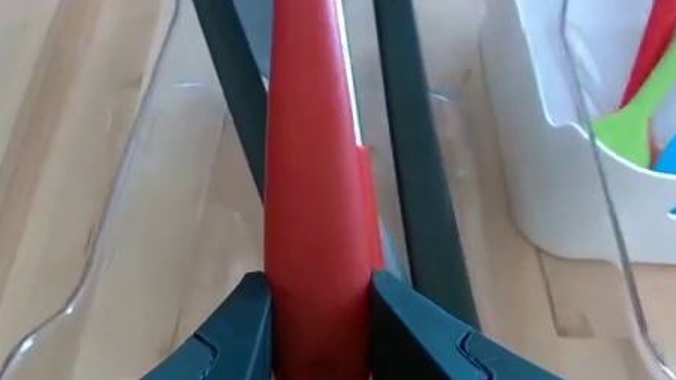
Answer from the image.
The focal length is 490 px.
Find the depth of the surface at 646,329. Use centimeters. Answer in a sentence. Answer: The camera sees the surface at 646,329 at a depth of 23.9cm.
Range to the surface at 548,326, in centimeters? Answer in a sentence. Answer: The surface at 548,326 has a depth from the camera of 23.6cm.
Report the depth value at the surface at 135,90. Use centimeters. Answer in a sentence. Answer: The distance from the camera to the surface at 135,90 is 30.0cm.
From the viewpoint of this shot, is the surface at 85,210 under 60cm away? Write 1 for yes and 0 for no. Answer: 1
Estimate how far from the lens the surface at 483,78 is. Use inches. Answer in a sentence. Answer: The distance between the lens and the surface at 483,78 is 12.8in.
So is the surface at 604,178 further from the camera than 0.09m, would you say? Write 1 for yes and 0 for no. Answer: 1
